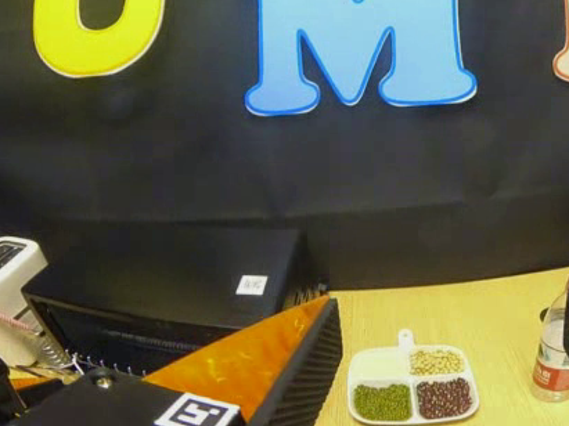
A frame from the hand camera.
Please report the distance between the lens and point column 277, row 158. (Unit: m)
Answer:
approximately 0.663 metres
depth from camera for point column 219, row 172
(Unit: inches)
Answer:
approximately 27.3 inches
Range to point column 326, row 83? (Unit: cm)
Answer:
approximately 59.8 centimetres
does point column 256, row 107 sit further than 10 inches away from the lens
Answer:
yes
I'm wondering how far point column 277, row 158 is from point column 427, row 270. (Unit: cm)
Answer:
approximately 31.7 centimetres
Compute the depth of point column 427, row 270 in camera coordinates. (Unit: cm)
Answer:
approximately 70.8 centimetres
